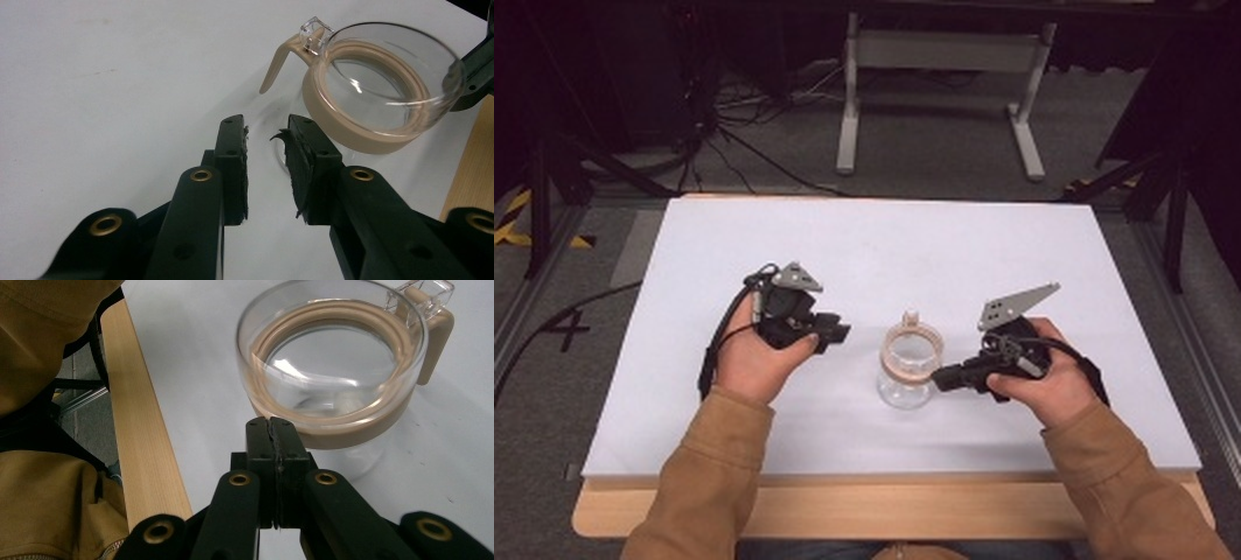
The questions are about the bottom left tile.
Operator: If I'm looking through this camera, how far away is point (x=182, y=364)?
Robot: 0.281m
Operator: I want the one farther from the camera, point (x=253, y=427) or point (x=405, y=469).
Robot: Point (x=405, y=469)
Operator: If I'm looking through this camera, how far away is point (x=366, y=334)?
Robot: 0.128m
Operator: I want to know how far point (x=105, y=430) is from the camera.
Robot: 1.170m
